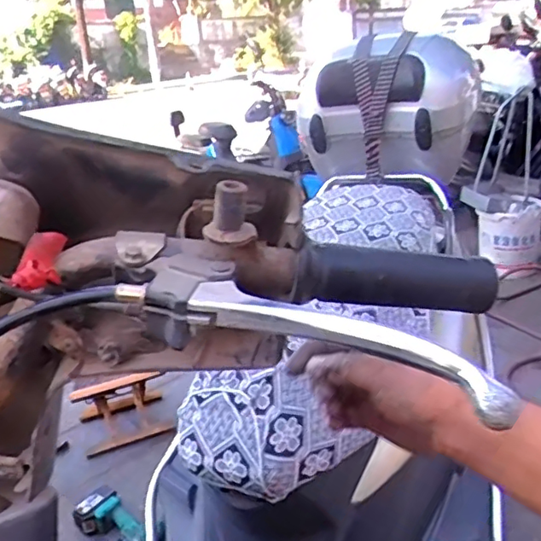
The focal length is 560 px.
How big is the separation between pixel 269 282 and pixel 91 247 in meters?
0.092

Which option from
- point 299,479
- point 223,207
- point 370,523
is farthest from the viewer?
point 370,523

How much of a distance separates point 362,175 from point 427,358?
1.083 metres

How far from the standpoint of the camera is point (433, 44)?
111.9 cm

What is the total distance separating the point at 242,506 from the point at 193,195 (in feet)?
1.724

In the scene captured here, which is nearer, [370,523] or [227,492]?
[227,492]

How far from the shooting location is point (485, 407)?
0.681 ft

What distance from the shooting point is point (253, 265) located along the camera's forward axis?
29.3 centimetres

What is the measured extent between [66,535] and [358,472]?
3.477 ft

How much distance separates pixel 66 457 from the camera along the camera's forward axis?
71.18 inches

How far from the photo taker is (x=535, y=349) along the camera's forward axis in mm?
2261

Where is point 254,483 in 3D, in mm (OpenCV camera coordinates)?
(-19, 250, 661)

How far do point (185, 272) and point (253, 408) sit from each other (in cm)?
43.9

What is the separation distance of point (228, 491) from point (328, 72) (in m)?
0.835

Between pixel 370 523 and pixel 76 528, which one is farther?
pixel 76 528

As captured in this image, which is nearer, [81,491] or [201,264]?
[201,264]

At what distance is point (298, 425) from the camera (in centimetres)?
67.0

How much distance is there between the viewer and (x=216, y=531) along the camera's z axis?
84.4 centimetres

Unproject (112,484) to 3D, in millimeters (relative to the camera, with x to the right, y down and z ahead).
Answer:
(-513, 692, 1827)

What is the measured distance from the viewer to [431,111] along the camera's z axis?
112.9 cm

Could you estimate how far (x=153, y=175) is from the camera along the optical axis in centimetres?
28.5

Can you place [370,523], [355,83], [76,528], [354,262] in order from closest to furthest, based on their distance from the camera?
1. [354,262]
2. [370,523]
3. [355,83]
4. [76,528]

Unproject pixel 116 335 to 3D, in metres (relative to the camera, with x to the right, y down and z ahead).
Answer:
(-0.085, 0.036, 0.313)
